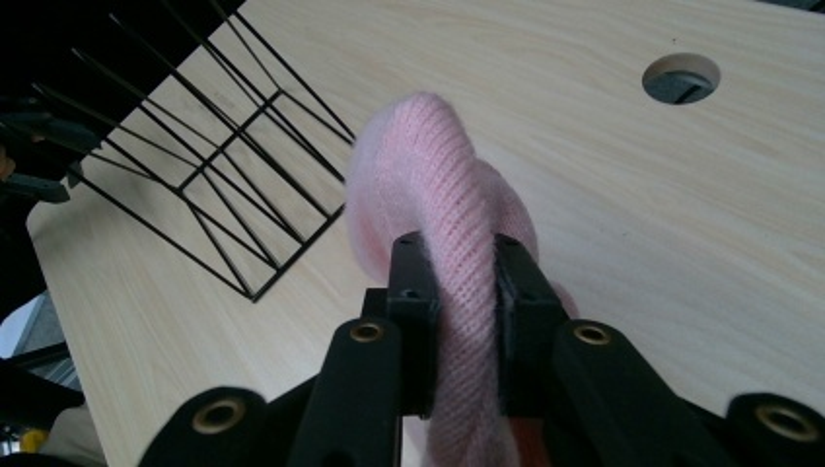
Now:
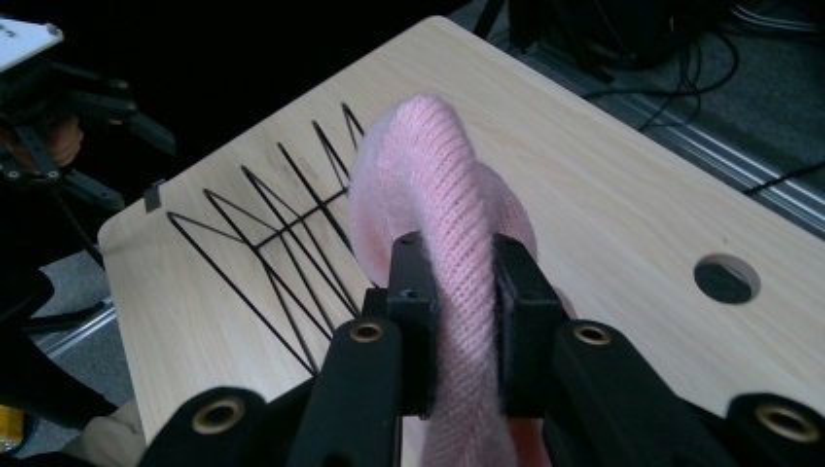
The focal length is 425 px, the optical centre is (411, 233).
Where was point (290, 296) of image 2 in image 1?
[217, 227]
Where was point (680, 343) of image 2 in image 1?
[636, 158]
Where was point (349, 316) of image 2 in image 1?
[277, 228]
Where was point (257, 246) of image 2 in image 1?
[180, 187]
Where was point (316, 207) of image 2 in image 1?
[233, 135]
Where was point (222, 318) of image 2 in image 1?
[152, 266]
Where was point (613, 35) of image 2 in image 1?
out of view
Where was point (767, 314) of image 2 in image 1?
[732, 101]
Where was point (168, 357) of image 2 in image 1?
[102, 318]
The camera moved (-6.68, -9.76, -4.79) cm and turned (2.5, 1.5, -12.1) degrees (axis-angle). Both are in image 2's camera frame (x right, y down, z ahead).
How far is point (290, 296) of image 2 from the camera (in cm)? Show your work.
Match in image 1: (217, 227)
Lens distortion: small
Without the rotation = (217, 227) rotated by (-2.5, -1.5, 12.1) degrees = (208, 203)
Disparity in y = 203 - 296 = -93 px
Pixels from centre = 203 - 233 = -30 px
Depth = (focal length × move down - pixels from centre × move ahead) / disparity = (425 × (-9.76) - (-30) × (-4.79)) / (-93) = (-4148 - 143.7) / (-93) = -4291.7 / (-93) = 46.1 cm
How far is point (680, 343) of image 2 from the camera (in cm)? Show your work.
Match in image 1: (636, 158)
Lens distortion: small
Without the rotation = (636, 158) rotated by (-2.5, -1.5, 12.1) degrees = (630, 224)
Disparity in y = 224 - 343 = -119 px
Pixels from centre = 224 - 233 = -9 px
Depth = (focal length × move down - pixels from centre × move ahead) / disparity = (425 × (-9.76) - (-9) × (-4.79)) / (-119) = (-4148 - 43.11) / (-119) = -4191.11 / (-119) = 35.2 cm
